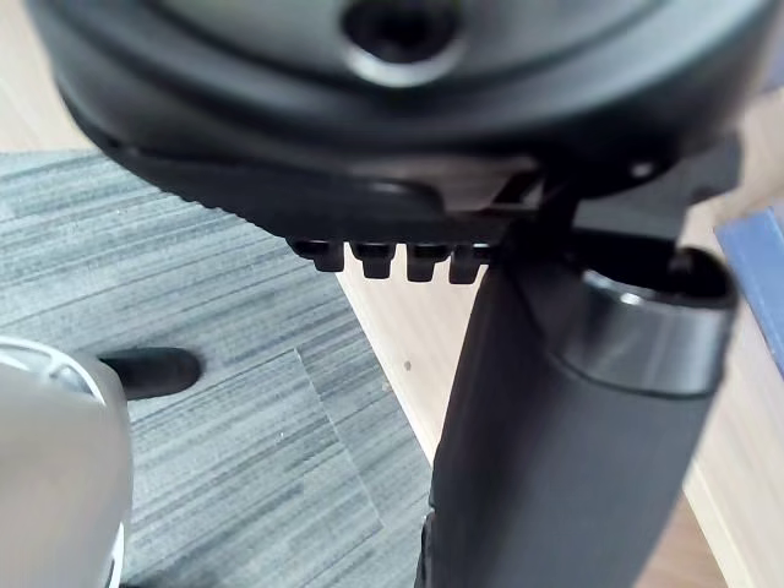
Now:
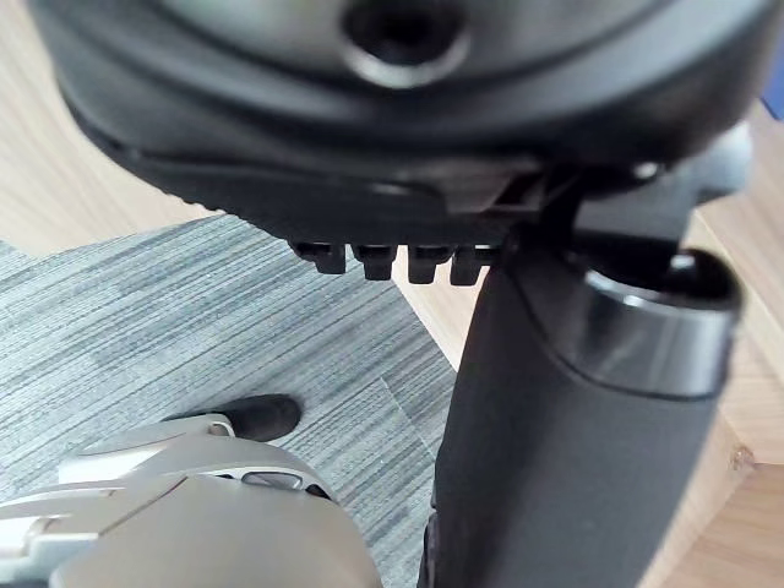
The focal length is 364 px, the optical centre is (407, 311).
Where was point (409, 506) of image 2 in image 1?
[305, 483]
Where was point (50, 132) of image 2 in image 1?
out of view
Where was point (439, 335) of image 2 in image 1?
[364, 315]
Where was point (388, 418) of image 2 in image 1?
[297, 391]
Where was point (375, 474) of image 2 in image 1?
[273, 447]
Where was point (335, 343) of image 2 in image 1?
[250, 306]
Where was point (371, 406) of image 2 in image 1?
[280, 376]
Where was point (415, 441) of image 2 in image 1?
[322, 418]
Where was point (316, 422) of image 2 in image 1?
[216, 384]
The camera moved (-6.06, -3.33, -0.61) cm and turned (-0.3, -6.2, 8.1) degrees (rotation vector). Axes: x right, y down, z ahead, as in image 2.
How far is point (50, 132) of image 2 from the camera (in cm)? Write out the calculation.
Same point in image 1: out of view, so can't triangulate
Estimated depth ≈ 30.9 cm
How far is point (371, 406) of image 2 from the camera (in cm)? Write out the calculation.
Same point in image 1: (280, 376)
Lens distortion: small
With the camera's turn undone = (280, 376) rotated by (0.3, 6.2, -8.1) degrees = (333, 386)
Disparity in x = 333 − 371 = -38 px
Pixels from centre = 333 − 407 = -74 px
Depth = (focal length × move right − pixels from centre × move ahead) / disparity = (364 × (-6.06) − (-74) × (-0.61)) / (-38) = (-2205.84 − 45.14) / (-38) = -2250.98 / (-38) = 59.2 cm
